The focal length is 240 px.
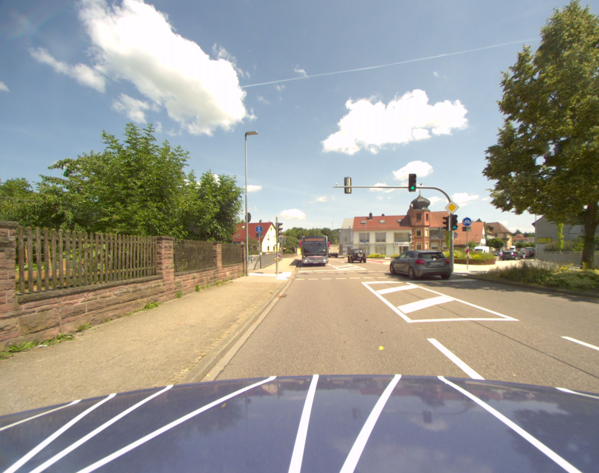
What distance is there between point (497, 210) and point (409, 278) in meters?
5.95

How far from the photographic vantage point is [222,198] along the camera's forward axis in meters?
11.5

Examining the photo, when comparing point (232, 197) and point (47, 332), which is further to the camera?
point (232, 197)

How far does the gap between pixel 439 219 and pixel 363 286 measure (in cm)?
5098

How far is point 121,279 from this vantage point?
571cm

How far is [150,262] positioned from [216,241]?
5.44 metres

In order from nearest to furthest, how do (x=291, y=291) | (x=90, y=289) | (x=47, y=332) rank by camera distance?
(x=47, y=332), (x=90, y=289), (x=291, y=291)

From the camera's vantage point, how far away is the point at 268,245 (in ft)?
203

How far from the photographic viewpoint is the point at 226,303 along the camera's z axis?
7484 mm

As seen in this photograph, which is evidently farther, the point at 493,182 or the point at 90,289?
the point at 493,182

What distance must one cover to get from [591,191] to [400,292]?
6.78 metres

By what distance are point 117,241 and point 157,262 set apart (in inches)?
39.1

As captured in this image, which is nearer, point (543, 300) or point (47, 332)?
point (47, 332)

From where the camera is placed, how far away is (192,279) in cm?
838

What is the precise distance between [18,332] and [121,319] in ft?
5.84

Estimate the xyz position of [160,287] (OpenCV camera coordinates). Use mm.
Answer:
(-3712, 1411, 6761)

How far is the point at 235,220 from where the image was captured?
43.2ft

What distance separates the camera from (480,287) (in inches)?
361

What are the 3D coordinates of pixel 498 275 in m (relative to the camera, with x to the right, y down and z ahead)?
(9.27, 1.80, 10.53)

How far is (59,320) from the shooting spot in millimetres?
4205

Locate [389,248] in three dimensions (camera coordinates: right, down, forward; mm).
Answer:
(19606, 2741, 50949)

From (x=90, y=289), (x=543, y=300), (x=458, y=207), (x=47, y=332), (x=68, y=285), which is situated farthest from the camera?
(x=458, y=207)

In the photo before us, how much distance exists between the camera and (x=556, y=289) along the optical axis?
25.2 feet
